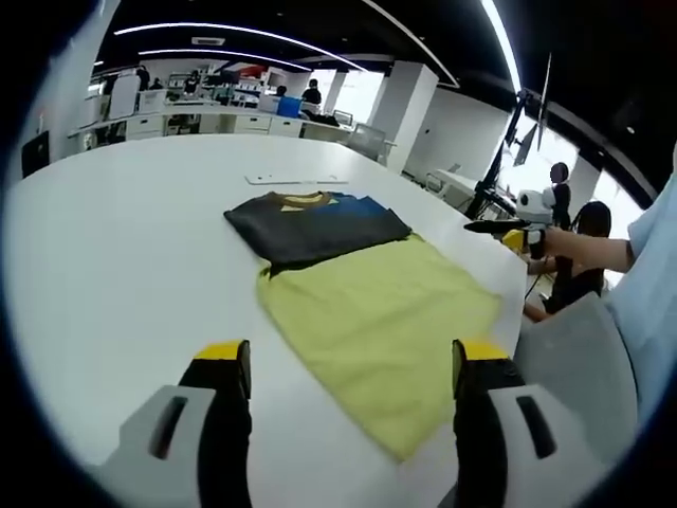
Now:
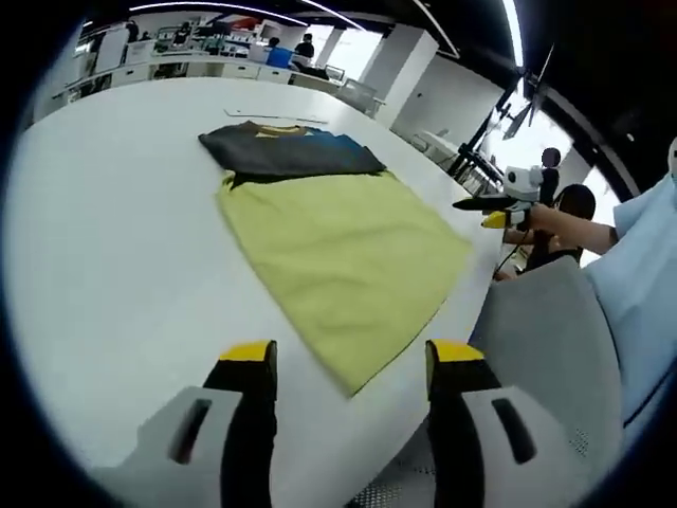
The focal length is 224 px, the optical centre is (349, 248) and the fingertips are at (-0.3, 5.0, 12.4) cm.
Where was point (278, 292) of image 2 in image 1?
[332, 386]
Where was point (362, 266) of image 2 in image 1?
[403, 348]
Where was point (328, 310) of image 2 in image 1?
[376, 397]
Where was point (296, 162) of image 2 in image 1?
[327, 240]
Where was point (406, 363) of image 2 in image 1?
[445, 431]
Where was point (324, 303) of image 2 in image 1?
[372, 391]
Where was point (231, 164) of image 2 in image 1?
[265, 252]
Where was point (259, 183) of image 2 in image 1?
[295, 270]
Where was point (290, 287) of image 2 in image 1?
[341, 380]
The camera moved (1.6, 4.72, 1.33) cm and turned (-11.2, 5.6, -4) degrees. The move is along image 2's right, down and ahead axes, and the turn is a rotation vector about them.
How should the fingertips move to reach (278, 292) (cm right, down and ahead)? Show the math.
Same point in image 1: (332, 386)
Lens distortion: too large to triangulate
Estimated depth ≈ 16.5 cm
Right of the camera ≈ -5.5 cm
Down from the camera ≈ 3.5 cm
Offset = (right, down, depth) - fingertips = (-5.5, 3.5, 16.5) - (-0.3, 5.0, 12.4) = (-5.2, -1.5, 4.1) cm
Between the fingers? no
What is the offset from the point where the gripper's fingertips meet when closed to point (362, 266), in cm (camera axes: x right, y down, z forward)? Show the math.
Same point in image 1: (403, 348)
Lens distortion: too large to triangulate
Estimated depth ≈ 22.3 cm
Right of the camera = (x - centre x) · depth / focal length = (362 - 349) · 22.3 / 224 = 1.3 cm
Down from the camera = (y - centre y) · depth / focal length = (266 - 248) · 22.3 / 224 = 1.8 cm
Offset = (right, down, depth) - fingertips = (1.3, 1.8, 22.3) - (-0.3, 5.0, 12.4) = (1.6, -3.2, 9.9) cm
Between the fingers? no
